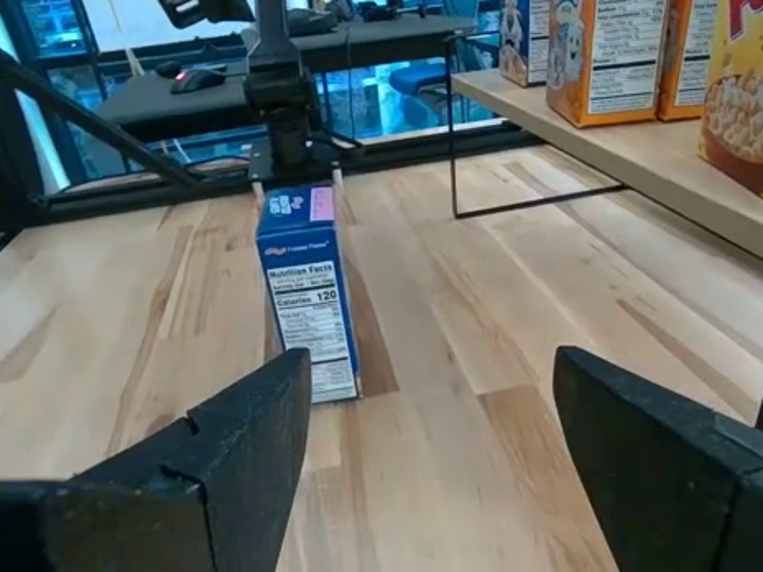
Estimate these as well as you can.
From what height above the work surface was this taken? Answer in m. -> About 0.235 m.
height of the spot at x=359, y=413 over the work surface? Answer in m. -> About 0.000 m.
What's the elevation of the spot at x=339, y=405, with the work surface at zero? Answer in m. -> About 0.000 m.
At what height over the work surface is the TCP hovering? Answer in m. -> About 0.164 m.
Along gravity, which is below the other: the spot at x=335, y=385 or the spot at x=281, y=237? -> The spot at x=335, y=385.
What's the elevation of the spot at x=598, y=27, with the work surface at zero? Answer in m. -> About 0.202 m.
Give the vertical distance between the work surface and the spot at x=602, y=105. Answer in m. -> About 0.162 m.
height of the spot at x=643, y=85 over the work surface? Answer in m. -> About 0.171 m.
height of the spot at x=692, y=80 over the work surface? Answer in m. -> About 0.172 m.
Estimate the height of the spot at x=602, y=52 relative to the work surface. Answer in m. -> About 0.190 m.
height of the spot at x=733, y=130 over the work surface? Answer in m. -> About 0.169 m.
